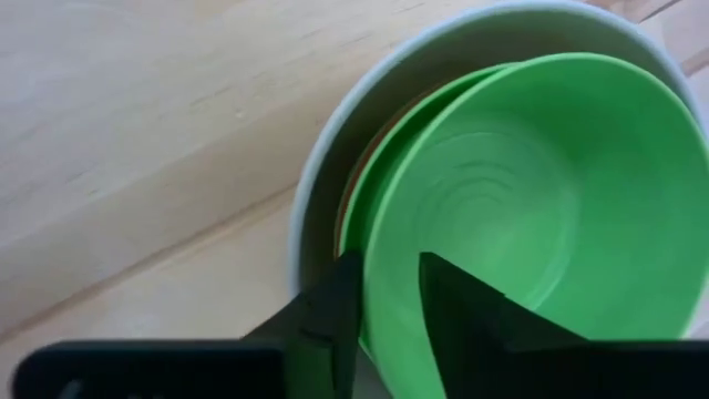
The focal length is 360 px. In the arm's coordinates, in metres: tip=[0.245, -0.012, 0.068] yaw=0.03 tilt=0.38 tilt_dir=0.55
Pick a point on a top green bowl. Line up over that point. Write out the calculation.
Top green bowl: at (532, 200)
Where the gripper would land: (334, 222)
Error right in the picture ≈ 0.080 m
Error up in the picture ≈ 0.013 m
Picture right, in the arm's axes = (cos(yaw), sin(yaw)) = (cos(0.03), sin(0.03)) = (1.000, 0.030)
Picture up, in the arm's axes = (-sin(yaw), cos(yaw)) = (-0.030, 1.000)
Move = error right × picture right + error up × picture up = 0.080 × (1.000, 0.030) + 0.013 × (-0.030, 1.000) = (0.080, 0.015) m
Goal = tip + move = (0.245, -0.012) + (0.080, 0.015) = (0.325, 0.003) m
Distance to move = √(0.080² + 0.015²) = 0.081 m
Lined up to begin with (within 0.02 m)? 0.081 ≥ 0.02, so no
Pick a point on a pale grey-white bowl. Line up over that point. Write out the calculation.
Pale grey-white bowl: at (314, 190)
Where the gripper would land: (334, 222)
Error right in the picture ≈ -0.010 m
Error up in the picture ≈ 0.017 m
Picture right, in the arm's axes = (cos(yaw), sin(yaw)) = (cos(0.03), sin(0.03)) = (1.000, 0.030)
Picture up, in the arm's axes = (-sin(yaw), cos(yaw)) = (-0.030, 1.000)
Move = error right × picture right + error up × picture up = -0.010 × (1.000, 0.030) + 0.017 × (-0.030, 1.000) = (-0.011, 0.017) m
Goal = tip + move = (0.245, -0.012) + (-0.011, 0.017) = (0.234, 0.005) m
Distance to move = √((-0.011)² + 0.017²) = 0.02025 m
Lined up to begin with (within 0.02 m)? 0.02025 ≥ 0.02, so no
